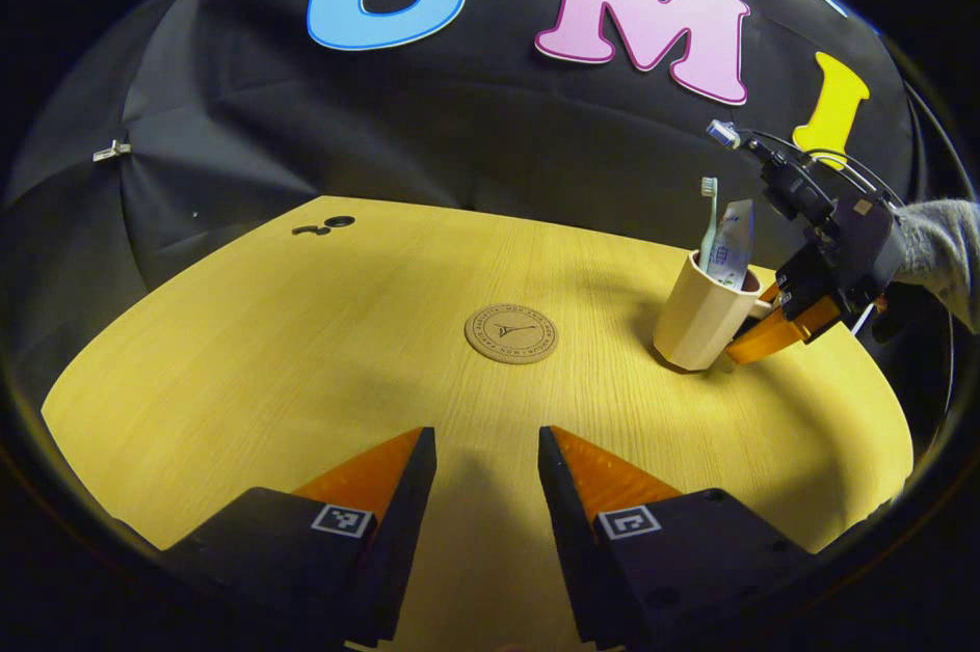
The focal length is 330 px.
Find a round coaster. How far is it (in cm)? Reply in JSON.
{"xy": [511, 333], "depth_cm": 31.8}
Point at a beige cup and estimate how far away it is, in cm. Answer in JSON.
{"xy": [705, 310], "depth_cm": 24.9}
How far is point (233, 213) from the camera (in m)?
0.555
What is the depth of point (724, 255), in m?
0.246
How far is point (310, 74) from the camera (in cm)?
41.3
